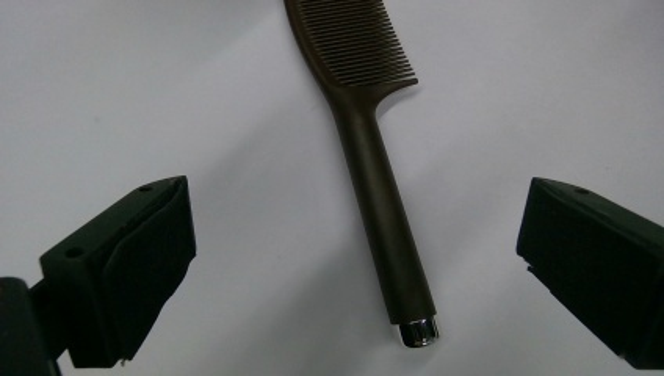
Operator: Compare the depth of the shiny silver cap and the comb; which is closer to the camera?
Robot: The shiny silver cap.
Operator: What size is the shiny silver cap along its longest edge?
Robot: 0.6 inches.
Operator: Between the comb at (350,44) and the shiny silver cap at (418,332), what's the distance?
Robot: 5.4 inches.
